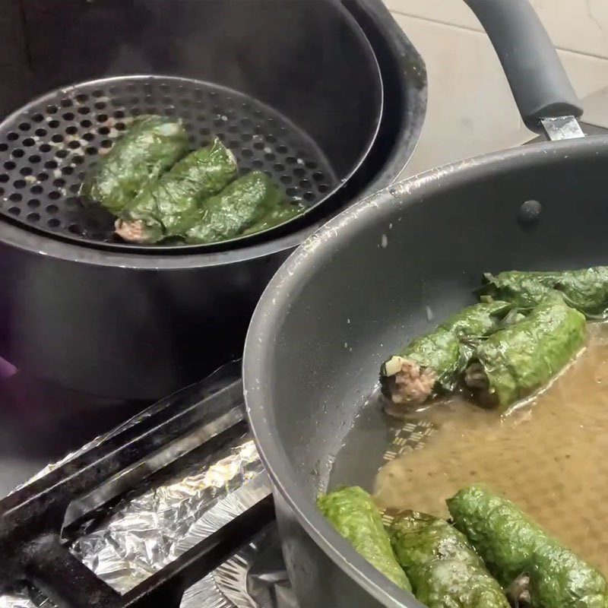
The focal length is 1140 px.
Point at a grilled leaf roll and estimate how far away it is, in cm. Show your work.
Location: (439, 354)
Opposite edges: (386, 395), (505, 302)
Size in pixels = sqrt((505 - 386)^2 + (395 - 302)^2) = 151 px
Physical size: about 6.8 cm
Depth = focal length * physical size / size in pixels = 1140 * 6.8 / 151 = 51.3 cm
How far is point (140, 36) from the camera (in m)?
0.658
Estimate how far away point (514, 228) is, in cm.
54.0
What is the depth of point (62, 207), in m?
0.580
